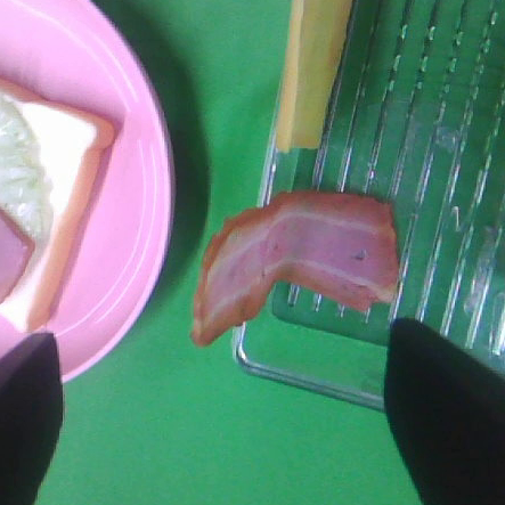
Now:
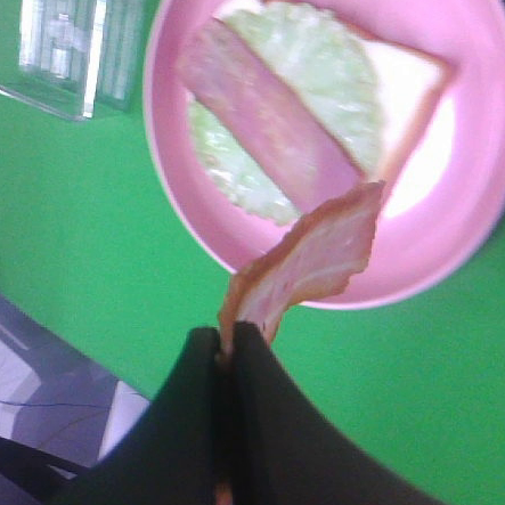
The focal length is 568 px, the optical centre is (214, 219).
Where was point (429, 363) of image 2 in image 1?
[138, 426]
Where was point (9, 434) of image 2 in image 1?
out of view
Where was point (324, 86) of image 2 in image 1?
out of view
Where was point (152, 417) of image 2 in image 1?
on the gripper
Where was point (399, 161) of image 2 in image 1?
[74, 224]
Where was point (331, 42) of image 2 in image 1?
out of view
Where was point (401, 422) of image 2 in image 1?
[122, 496]
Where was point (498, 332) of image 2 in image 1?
[193, 381]
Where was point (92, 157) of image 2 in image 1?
out of view
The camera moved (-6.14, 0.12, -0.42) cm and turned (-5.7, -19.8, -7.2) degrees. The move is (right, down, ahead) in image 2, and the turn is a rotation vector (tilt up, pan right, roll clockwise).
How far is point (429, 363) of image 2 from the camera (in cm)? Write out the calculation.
Match in image 1: (138, 426)
Lens distortion: small
Without the rotation = (138, 426) rotated by (5.7, 19.8, 7.2) degrees = (314, 366)
Parallax in x = 314 − 429 = -115 px
Pixels from centre = 314 − 214 = 100 px
Depth = (focal length × move right − pixels from centre × move ahead) ÷ parallax = (568 × (-6.14) − 100 × (-0.42)) ÷ (-115) = (-3487.52 − (-42)) ÷ (-115) = -3445.52 ÷ (-115) = 30.0 cm
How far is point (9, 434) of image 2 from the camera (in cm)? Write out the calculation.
Match in image 1: out of view, so can't triangulate
Depth ≈ 102.4 cm
